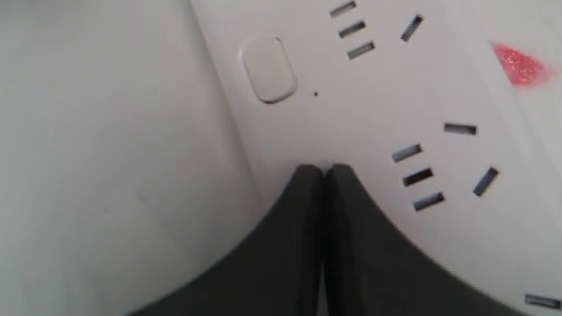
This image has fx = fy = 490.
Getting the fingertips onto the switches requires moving 0.014 m left, 0.033 m up and 0.026 m forward.
